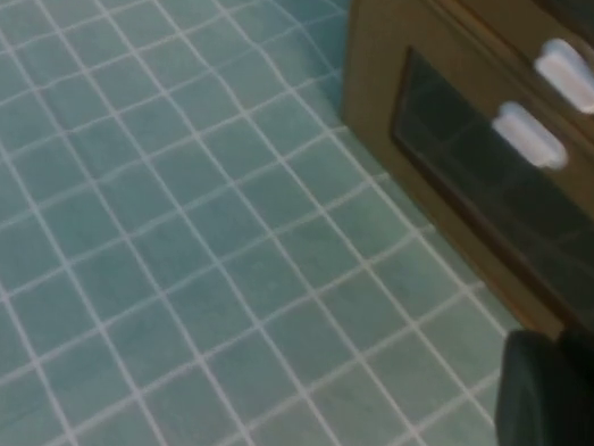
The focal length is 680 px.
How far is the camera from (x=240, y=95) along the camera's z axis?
512 mm

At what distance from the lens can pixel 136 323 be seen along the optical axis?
1.345ft

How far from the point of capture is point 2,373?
390 millimetres

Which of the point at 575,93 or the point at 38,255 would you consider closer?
the point at 575,93

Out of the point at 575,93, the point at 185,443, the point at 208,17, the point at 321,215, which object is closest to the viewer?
the point at 575,93

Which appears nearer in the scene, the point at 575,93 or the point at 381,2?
the point at 575,93

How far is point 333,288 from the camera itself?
42.6cm

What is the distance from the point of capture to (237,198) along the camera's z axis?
464 mm

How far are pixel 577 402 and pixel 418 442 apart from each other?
31.4 centimetres

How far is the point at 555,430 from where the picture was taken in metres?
0.07

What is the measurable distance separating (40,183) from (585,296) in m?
0.34

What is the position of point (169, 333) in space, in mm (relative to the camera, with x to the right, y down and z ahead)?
(-76, 66, 407)

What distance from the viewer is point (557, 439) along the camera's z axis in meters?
0.06

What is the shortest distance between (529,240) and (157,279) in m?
0.22

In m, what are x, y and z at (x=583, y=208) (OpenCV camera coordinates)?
(0.131, -0.006, 0.319)

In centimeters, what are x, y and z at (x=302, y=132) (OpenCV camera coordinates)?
(0.4, -6.5, 49.4)

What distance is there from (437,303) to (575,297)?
86 millimetres

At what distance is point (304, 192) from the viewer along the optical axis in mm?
465

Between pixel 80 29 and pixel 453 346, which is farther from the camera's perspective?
pixel 80 29

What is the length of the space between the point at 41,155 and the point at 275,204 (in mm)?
166

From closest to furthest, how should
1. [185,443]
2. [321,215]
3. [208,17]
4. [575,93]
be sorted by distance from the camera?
[575,93] → [185,443] → [321,215] → [208,17]

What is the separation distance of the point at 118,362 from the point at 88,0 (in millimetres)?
318

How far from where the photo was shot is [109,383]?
0.39 meters
